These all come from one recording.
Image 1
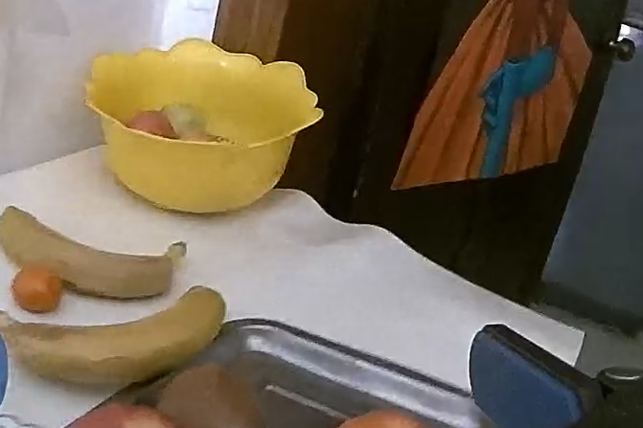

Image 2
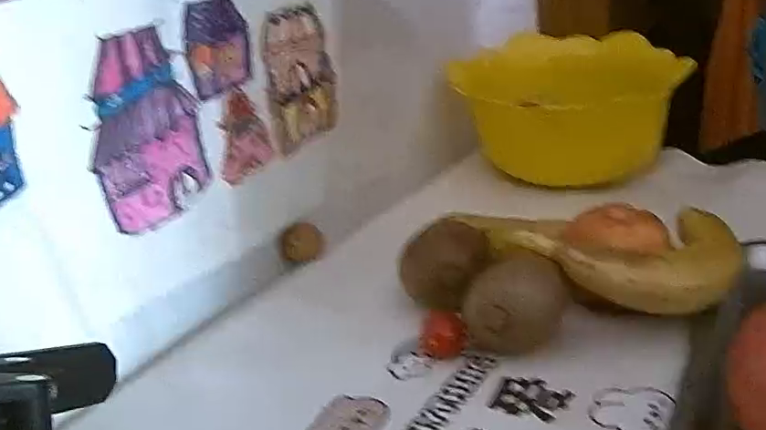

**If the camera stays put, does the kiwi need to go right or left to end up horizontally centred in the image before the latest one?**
Right

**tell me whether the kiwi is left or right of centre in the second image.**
Right

